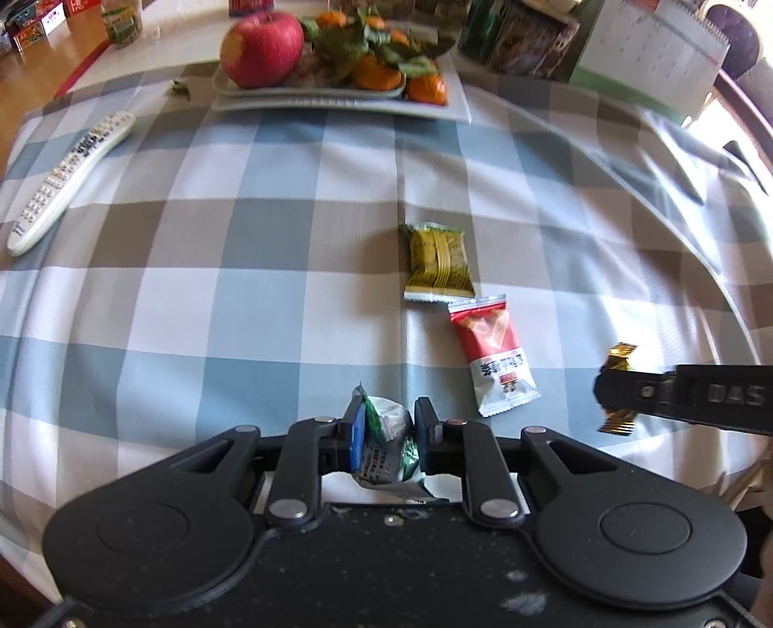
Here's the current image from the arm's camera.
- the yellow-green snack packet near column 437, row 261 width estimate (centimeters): 4.0
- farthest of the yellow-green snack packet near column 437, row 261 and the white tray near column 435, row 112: white tray
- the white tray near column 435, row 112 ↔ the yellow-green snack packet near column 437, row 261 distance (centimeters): 17.2
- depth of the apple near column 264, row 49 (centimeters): 22.1
